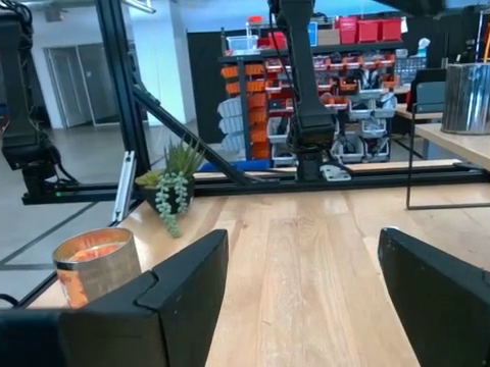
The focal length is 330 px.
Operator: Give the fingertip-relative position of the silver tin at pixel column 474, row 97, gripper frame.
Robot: Right 0.251 m, up 0.014 m and forward 0.341 m.
